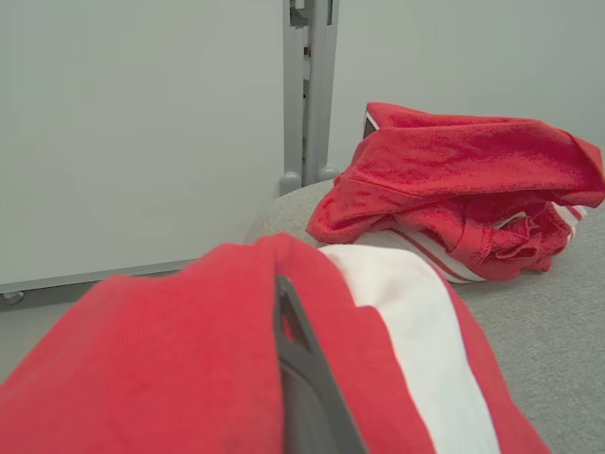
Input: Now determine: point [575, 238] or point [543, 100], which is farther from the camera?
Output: point [543, 100]
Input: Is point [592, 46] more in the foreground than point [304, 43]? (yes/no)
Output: no
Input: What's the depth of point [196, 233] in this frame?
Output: 28.9 in
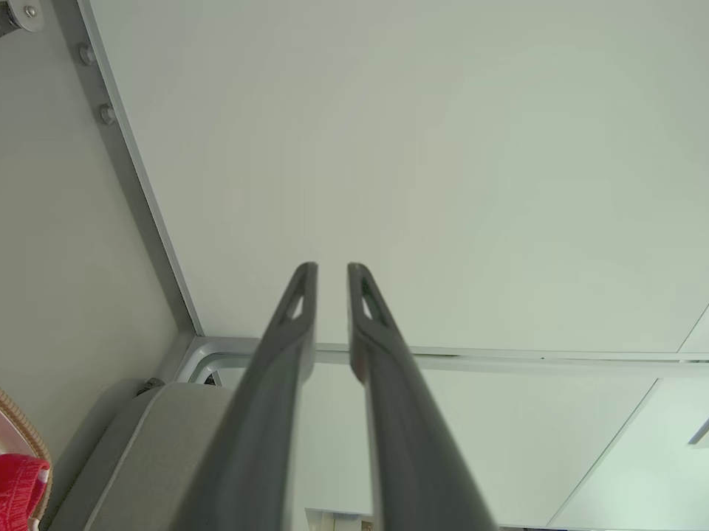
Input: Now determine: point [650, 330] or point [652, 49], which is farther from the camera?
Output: point [650, 330]
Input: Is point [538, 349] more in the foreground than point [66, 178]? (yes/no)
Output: no
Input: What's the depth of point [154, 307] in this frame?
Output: 30.1 in
